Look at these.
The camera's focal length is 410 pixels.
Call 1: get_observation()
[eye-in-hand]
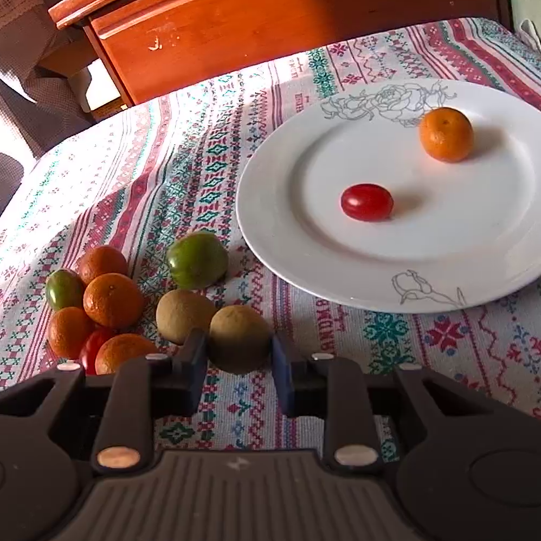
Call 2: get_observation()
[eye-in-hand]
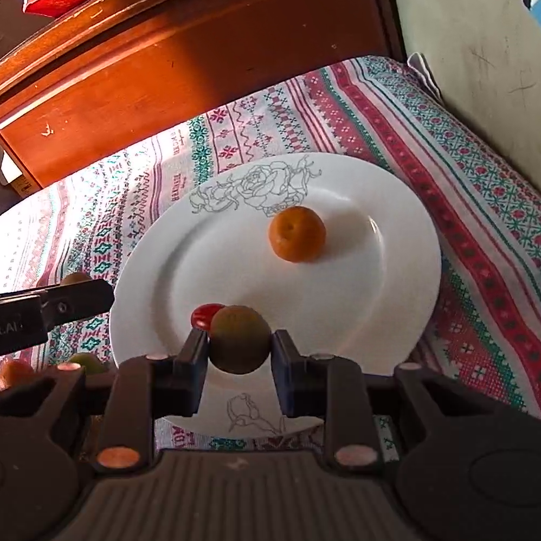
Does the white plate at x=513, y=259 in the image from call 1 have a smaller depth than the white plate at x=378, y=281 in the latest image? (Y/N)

Y

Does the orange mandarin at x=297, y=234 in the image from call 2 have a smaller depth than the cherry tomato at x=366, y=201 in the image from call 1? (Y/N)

N

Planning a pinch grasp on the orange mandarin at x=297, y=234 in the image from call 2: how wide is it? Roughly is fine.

3 cm

